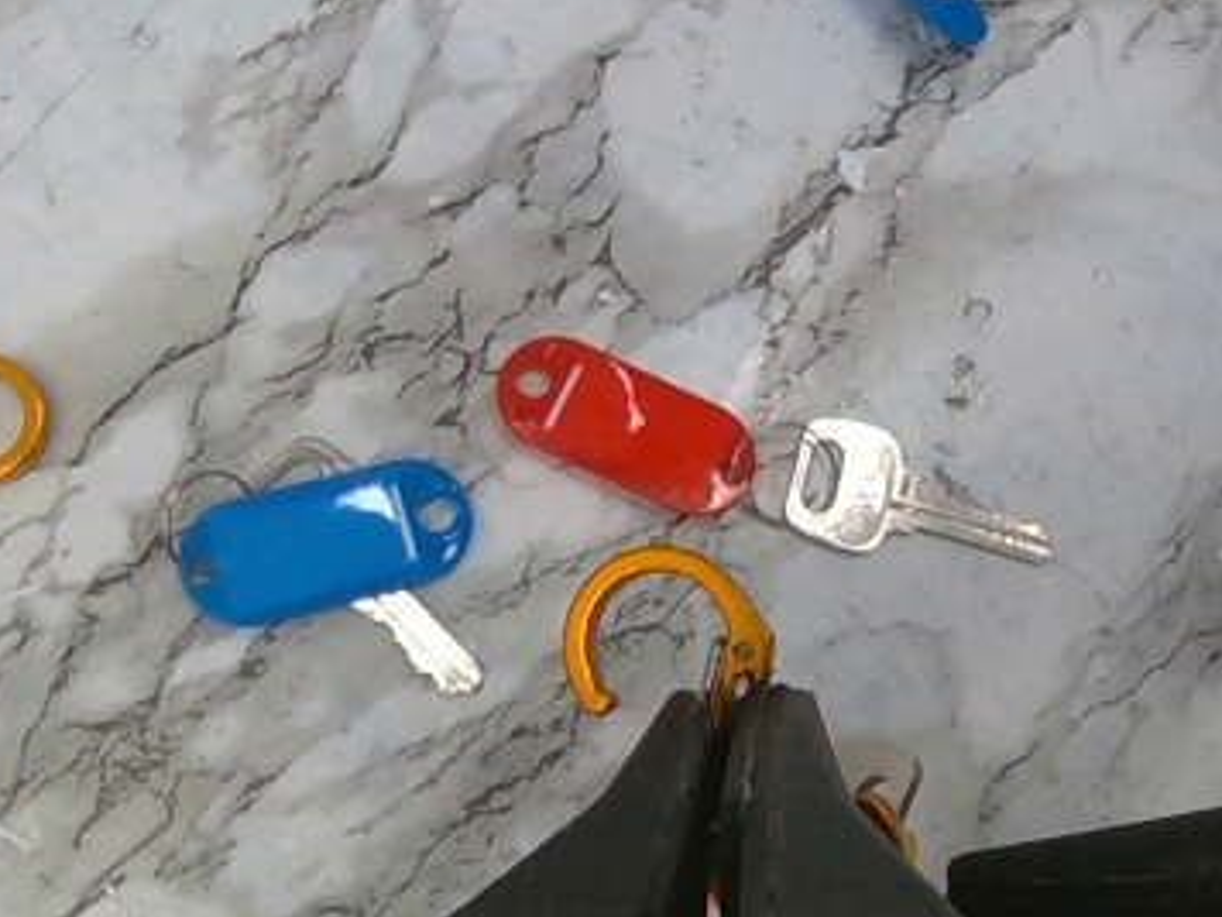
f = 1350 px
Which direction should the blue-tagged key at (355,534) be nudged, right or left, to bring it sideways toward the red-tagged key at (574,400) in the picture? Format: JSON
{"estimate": "right"}

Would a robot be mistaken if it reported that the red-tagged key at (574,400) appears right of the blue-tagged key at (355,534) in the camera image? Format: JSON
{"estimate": "no"}

